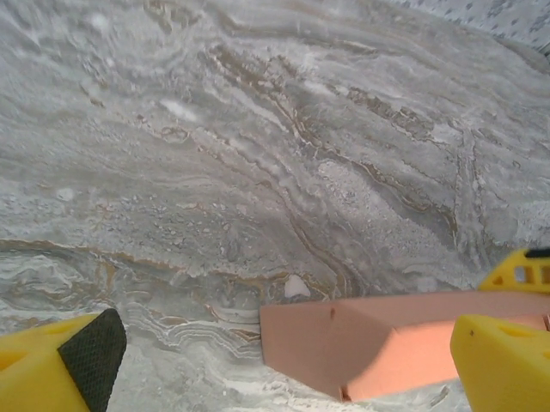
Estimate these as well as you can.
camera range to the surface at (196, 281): 24.0 centimetres.
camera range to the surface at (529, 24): 61.4 centimetres.
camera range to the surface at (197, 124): 29.4 centimetres.
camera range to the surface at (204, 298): 23.7 centimetres.
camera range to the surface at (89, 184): 24.1 centimetres.
